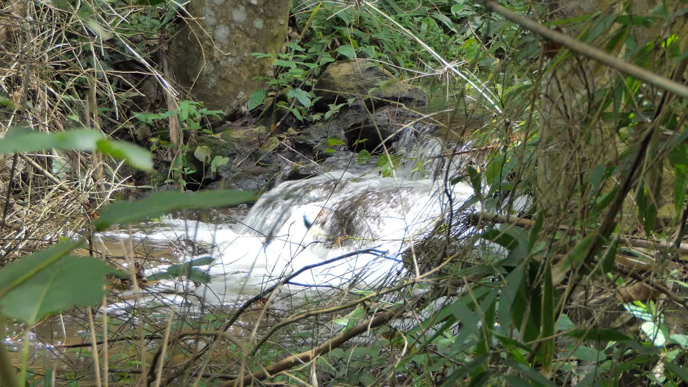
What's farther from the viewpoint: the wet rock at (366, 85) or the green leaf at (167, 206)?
the wet rock
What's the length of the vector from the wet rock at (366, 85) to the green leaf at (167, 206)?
2.49 m
